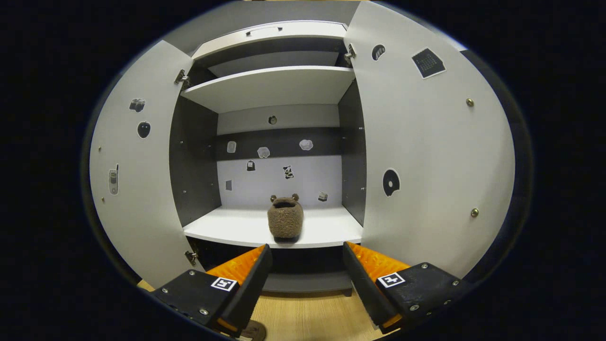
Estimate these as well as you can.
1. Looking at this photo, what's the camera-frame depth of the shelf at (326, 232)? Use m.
0.361 metres
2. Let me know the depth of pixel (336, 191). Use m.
0.603 metres
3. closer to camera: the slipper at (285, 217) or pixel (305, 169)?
The slipper at (285, 217)
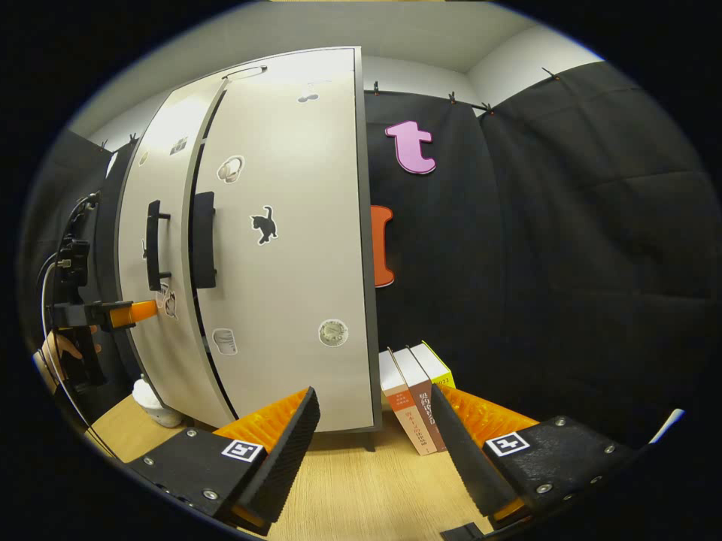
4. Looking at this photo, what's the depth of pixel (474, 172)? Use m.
0.862 metres
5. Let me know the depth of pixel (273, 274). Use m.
0.357 metres
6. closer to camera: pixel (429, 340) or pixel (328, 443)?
Pixel (328, 443)
